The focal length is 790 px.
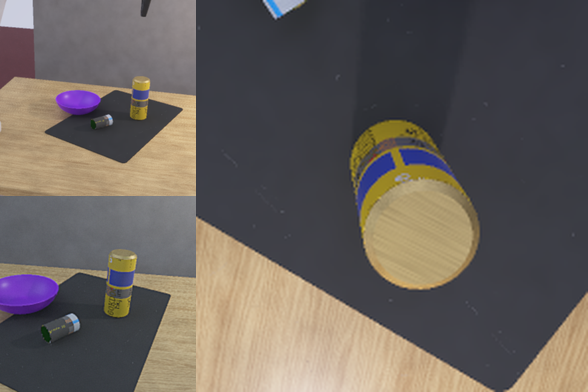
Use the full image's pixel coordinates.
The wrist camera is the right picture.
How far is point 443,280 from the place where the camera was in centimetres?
36.2

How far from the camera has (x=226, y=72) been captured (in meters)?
0.46

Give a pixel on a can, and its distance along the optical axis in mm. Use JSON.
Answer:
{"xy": [411, 207], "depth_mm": 349}

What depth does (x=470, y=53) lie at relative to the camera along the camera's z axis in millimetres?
466

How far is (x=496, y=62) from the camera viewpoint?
468mm
